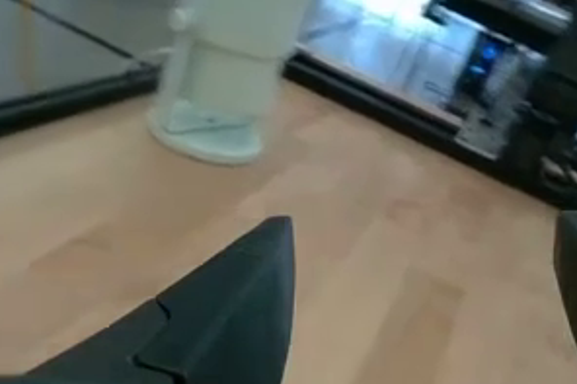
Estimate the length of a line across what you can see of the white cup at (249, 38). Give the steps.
Actual size ≈ 10.2 cm
Opposite edges: (170, 20), (294, 49)
Size in the image = sqrt((294 - 170)^2 + (49 - 20)^2) = 127 px
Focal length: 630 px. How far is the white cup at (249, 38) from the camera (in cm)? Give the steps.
Depth = focal length * actual size / size in the image = 630 * 10.2 / 127 = 50.6 cm
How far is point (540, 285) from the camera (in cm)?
56.3
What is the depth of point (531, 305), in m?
0.524
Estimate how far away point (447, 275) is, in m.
0.516
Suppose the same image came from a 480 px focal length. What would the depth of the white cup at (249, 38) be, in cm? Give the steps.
Depth = focal length * actual size / size in the image = 480 * 10.2 / 127 = 38.6 cm
